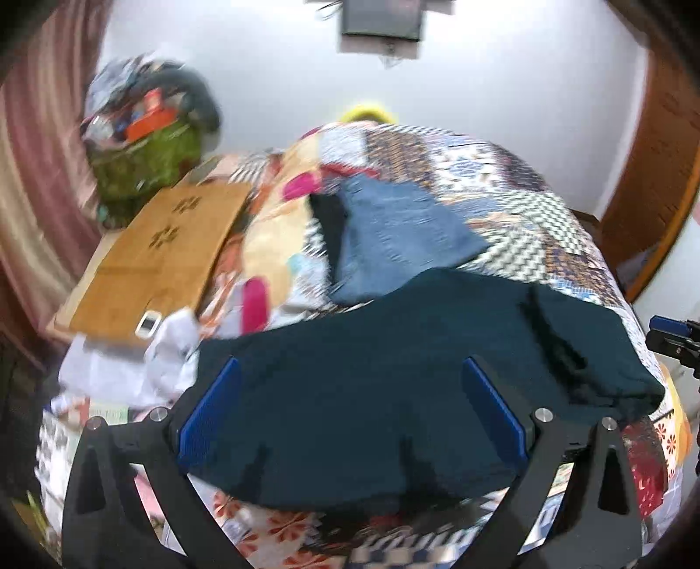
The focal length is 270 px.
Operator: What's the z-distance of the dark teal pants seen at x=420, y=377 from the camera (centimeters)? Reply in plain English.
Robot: It's 22.6 cm away.
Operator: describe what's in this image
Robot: A gripper with blue pads is over a bed with a patchwork cover, with a dark teal garment and folded denim laid on it, and a brown board-like item and a pile of bags off to the left.
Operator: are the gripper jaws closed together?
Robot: No, they're wide open
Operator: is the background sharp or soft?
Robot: Somewhat soft and blurry
